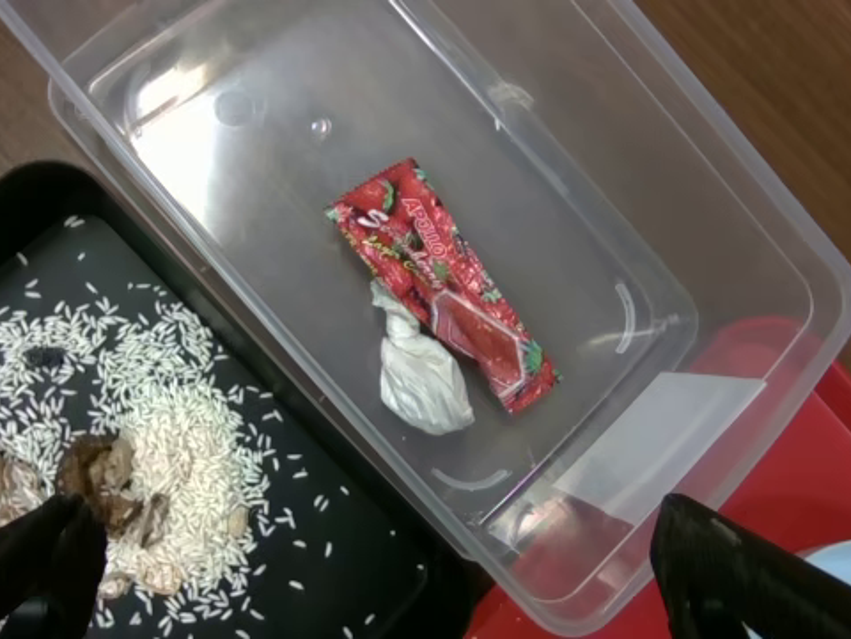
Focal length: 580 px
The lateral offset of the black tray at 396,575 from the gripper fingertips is 0.9 cm to the right.
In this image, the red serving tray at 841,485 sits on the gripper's right.
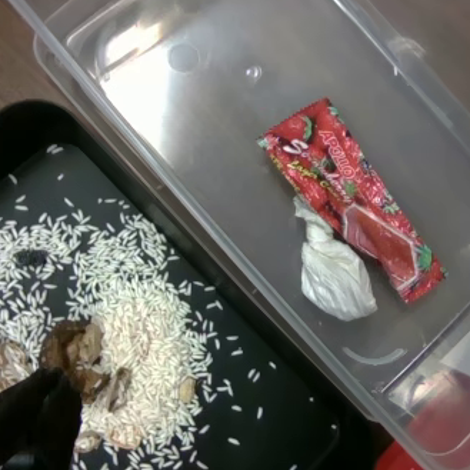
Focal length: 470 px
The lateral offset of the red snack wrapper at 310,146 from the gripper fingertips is 0.6 cm to the right.
